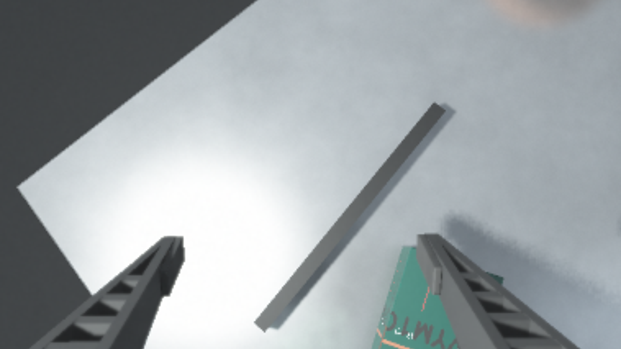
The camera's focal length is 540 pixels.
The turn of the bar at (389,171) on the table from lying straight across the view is 50 degrees.
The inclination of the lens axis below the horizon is 82 degrees.
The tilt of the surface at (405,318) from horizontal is 0 degrees.
